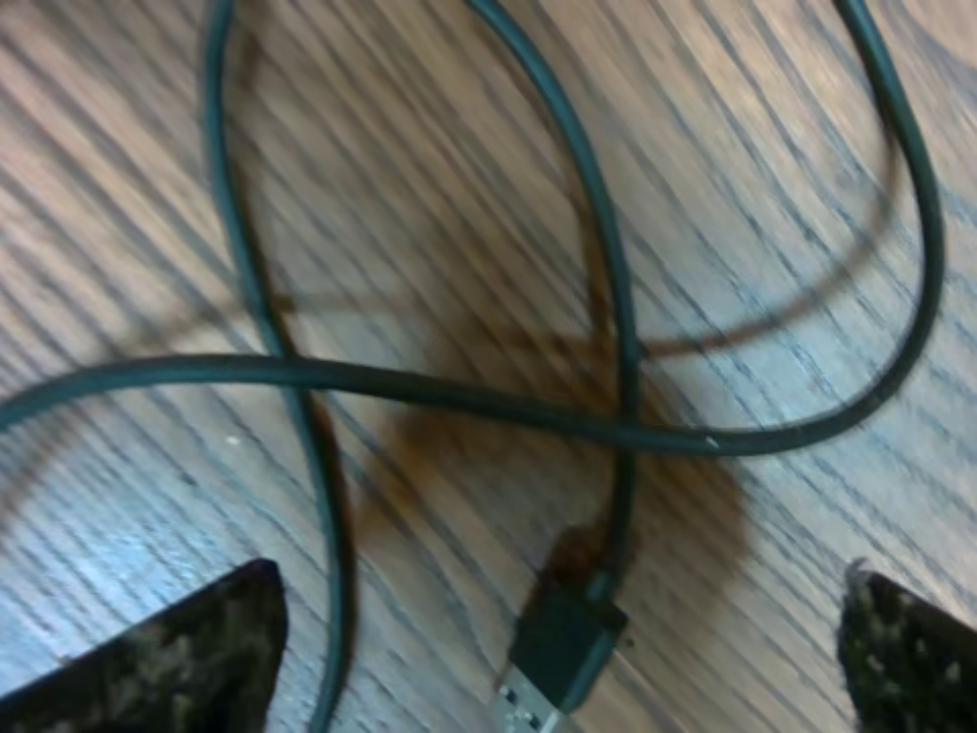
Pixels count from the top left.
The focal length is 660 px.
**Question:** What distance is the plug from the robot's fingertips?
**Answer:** 2 centimetres.

